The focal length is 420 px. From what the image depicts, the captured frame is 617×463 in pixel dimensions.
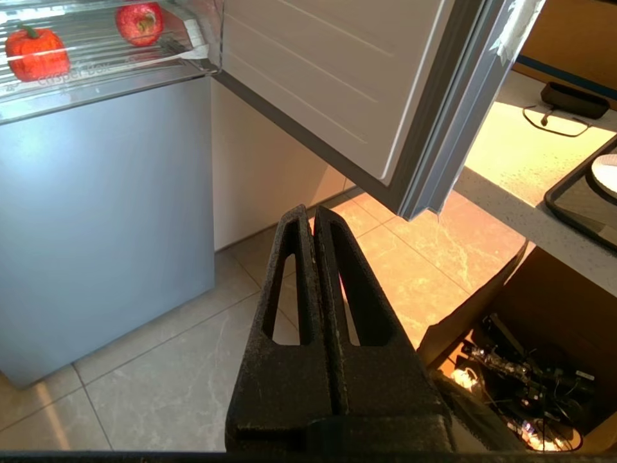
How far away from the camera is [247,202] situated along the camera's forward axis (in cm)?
129.5

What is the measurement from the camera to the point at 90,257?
909mm

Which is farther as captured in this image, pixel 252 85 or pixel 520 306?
pixel 520 306

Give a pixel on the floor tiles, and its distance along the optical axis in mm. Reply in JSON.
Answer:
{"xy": [173, 386], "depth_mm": 1099}

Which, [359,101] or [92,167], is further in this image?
[92,167]

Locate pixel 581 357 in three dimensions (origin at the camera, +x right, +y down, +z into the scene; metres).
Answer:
(0.724, 0.334, 1.148)

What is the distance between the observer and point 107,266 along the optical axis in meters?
0.960

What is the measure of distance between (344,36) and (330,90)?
6.6 cm

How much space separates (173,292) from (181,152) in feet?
1.541

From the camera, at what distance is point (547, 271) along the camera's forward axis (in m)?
1.106

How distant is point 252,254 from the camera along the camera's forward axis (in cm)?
146.9

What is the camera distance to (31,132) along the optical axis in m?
0.668

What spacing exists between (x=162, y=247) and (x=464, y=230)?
118.8cm

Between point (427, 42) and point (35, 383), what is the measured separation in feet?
3.977

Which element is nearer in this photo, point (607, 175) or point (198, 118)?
point (607, 175)

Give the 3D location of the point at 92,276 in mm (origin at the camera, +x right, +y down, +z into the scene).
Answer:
(-516, 108, 948)

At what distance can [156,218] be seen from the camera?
3.200 ft

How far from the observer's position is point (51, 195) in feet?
2.489
